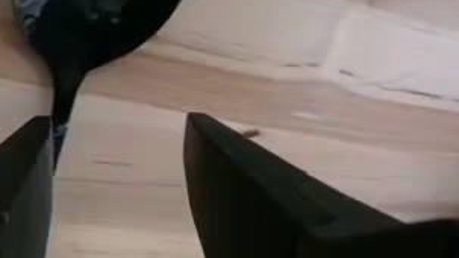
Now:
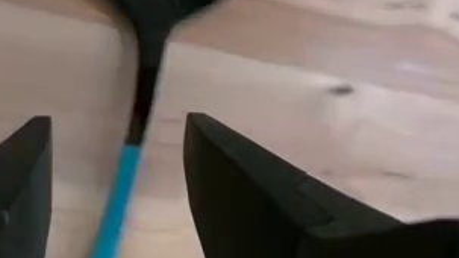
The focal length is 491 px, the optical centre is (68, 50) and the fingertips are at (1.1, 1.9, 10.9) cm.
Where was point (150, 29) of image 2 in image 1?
[65, 76]
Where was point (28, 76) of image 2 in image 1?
out of view
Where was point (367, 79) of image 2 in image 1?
[269, 124]
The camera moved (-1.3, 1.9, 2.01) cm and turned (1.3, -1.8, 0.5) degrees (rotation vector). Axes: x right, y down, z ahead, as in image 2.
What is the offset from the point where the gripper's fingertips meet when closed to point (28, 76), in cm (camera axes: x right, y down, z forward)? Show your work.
In image 1: out of view, so can't triangulate
Depth: about 11.9 cm
Right of the camera = (x - centre x) * depth / focal length = (28 - 68) * 11.9 / 491 = -1.0 cm
Down from the camera = (y - centre y) * depth / focal length = (76 - 50) * 11.9 / 491 = 0.6 cm
From the fingertips = (right, down, depth) - fingertips = (-1.0, 0.6, 11.9) - (1.1, 1.9, 10.9) = (-2.1, -1.3, 1.0) cm
Between the fingers? maybe
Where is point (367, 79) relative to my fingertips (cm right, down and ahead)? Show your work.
In image 1: (269, 124)
Lens distortion: small
Without the rotation = (269, 124) rotated by (-1.3, 1.8, -0.5) degrees = (289, 135)
Disparity in x = 289 - 367 = -78 px
Pixels from centre = 289 - 68 = 221 px
Depth = (focal length * move right - pixels from centre * move ahead) / disparity = (491 * (-1.3) - 221 * 2.01) / (-78) = (-638.3 - 444.21) / (-78) = -1082.51 / (-78) = 13.9 cm
Right of the camera = (x - centre x) * depth / focal length = (367 - 68) * 13.9 / 491 = 8.5 cm
Down from the camera = (y - centre y) * depth / focal length = (79 - 50) * 13.9 / 491 = 0.8 cm
From the fingertips = (right, down, depth) - fingertips = (8.5, 0.8, 13.9) - (1.1, 1.9, 10.9) = (7.4, -1.1, 3.0) cm
Between the fingers? no
